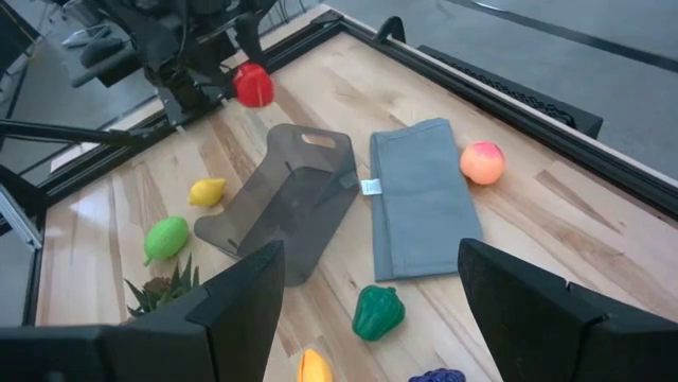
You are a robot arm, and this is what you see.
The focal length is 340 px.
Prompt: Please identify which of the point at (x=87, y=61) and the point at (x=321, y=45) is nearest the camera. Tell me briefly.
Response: Closer: the point at (x=321, y=45)

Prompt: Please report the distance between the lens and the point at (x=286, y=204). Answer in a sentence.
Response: The camera is 50.4 centimeters from the point at (x=286, y=204).

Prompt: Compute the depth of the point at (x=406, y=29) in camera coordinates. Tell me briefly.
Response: About 236.7 centimeters from the camera.

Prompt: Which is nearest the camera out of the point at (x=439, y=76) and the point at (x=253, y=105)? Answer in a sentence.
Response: The point at (x=253, y=105) is closest.

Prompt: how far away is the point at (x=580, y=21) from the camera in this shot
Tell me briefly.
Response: 190.0 centimeters or so.

